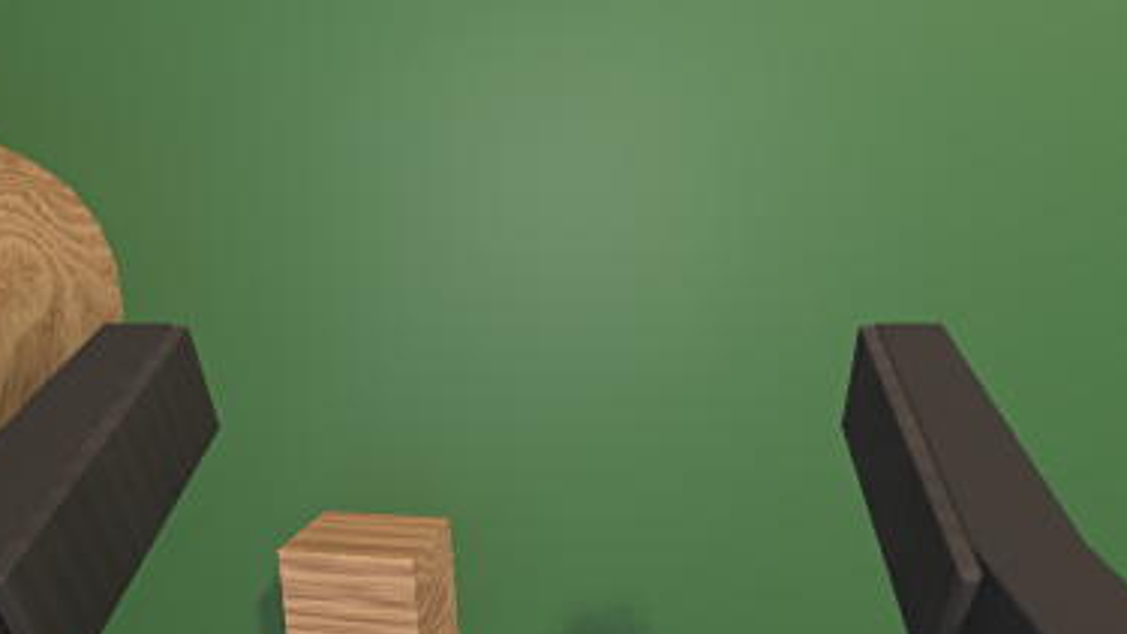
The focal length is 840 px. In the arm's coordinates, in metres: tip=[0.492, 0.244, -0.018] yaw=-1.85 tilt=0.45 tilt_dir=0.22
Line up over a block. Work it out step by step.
Block: at (371, 602)
Where the gripper would land: (640, 272)
Error right in the image ≈ -0.046 m
Error up in the image ≈ -0.060 m
Image right, in the arm's axes = (cos(yaw), sin(yaw)) = (cos(-1.85), sin(-1.85)) = (-0.276, -0.961)
Image up, in the arm's axes = (-sin(yaw), cos(yaw)) = (0.961, -0.276)
Move = error right · image right + error up · image up = -0.046 · (-0.276, -0.961) + (-0.060) · (0.961, -0.276) = (-0.045, 0.061) m
New position = tip + move = (0.492, 0.244) + (-0.045, 0.061) = (0.447, 0.305) m
Length of the move = √((-0.045)² + 0.061²) = 0.076 m
Already lined up (within 0.02 m)? 0.076 ≥ 0.02, so no
